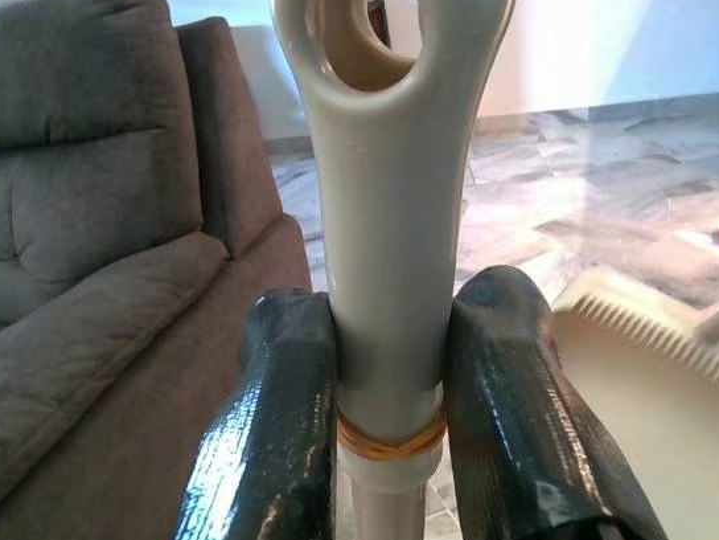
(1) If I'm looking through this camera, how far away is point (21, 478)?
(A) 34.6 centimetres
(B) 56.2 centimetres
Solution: (B)
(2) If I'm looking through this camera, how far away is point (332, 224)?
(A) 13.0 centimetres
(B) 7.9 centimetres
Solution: (B)
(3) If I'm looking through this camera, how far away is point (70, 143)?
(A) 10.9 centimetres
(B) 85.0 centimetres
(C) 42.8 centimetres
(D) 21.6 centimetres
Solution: (B)
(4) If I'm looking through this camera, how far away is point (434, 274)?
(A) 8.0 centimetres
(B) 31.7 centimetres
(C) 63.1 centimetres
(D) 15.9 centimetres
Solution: (A)
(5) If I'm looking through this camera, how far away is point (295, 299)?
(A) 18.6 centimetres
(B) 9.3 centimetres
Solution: (B)
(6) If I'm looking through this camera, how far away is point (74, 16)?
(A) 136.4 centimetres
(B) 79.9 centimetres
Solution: (B)
